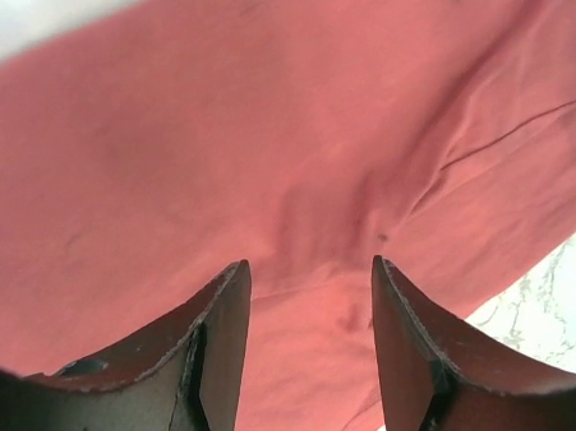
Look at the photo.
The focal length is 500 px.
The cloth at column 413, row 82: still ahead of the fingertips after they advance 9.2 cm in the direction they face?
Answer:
yes
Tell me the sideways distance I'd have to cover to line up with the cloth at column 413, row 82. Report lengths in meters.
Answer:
right 0.052
